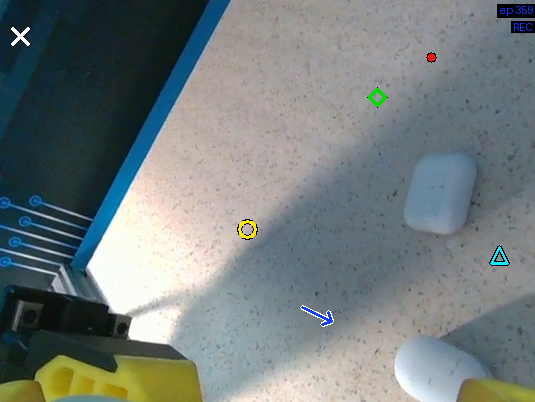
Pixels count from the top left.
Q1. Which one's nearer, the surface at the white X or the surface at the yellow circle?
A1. The surface at the yellow circle.

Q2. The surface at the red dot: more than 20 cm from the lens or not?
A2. Yes.

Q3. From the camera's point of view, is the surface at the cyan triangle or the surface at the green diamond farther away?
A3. The surface at the green diamond.

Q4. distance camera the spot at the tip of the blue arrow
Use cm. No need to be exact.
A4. 37 cm.

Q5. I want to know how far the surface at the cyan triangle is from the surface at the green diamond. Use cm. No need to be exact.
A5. 18 cm.

